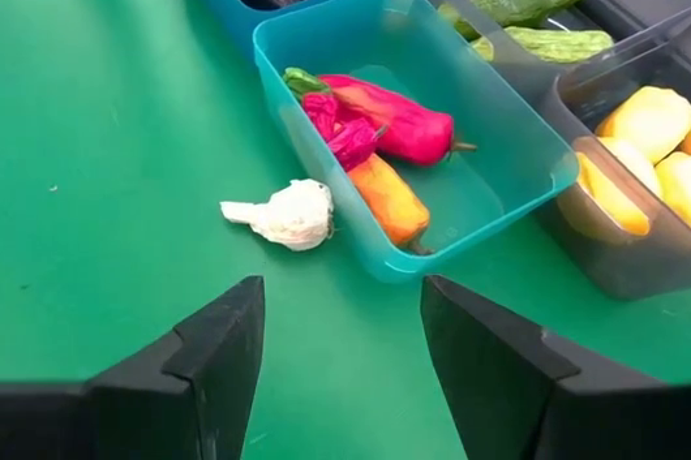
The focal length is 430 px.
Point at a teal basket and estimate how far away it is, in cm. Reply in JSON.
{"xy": [373, 35], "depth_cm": 32.5}
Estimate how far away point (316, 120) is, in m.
0.268
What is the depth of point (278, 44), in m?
0.288
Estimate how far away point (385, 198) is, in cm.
25.6
